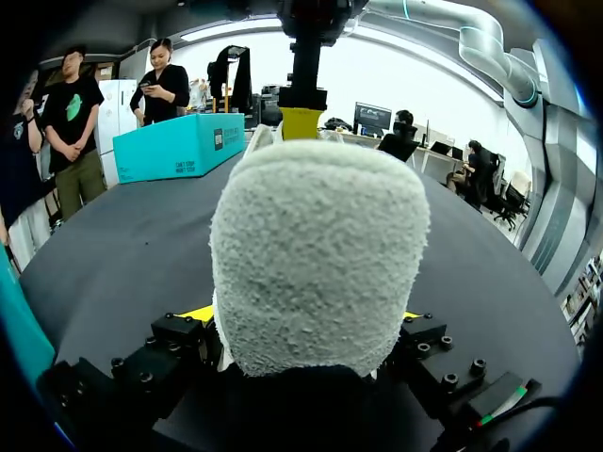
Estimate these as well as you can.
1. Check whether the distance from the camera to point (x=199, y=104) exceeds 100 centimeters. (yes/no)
yes
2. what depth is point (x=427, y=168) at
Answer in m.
Point (x=427, y=168) sits about 2.879 meters away.
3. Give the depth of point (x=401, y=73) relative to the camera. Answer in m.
Somewhere near 2.177 meters.
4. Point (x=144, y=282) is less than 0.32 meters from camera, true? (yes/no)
yes
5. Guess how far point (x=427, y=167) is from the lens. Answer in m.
Looks like 2.872 meters.
